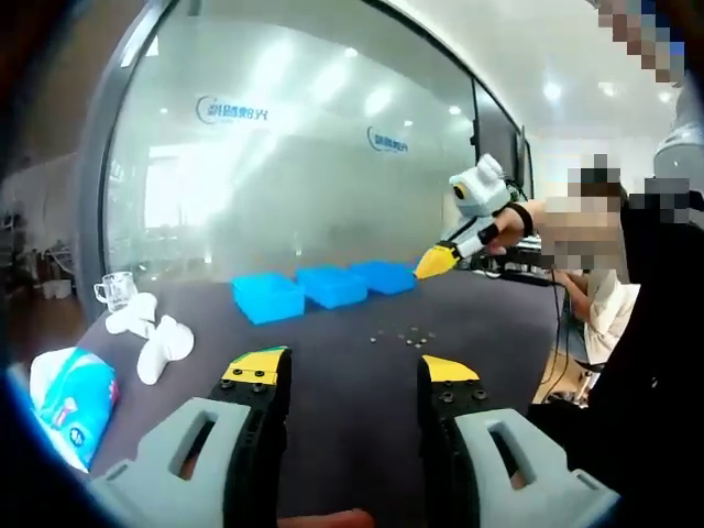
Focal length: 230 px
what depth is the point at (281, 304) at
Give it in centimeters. I'd estimate 39.9 cm.
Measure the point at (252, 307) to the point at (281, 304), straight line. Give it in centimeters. Estimated: 5.5 cm.
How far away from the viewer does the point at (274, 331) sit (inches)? 14.0 in, roughly.
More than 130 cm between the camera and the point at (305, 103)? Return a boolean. false
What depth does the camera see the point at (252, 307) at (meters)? Close to 0.364 m.
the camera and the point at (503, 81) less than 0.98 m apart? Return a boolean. false
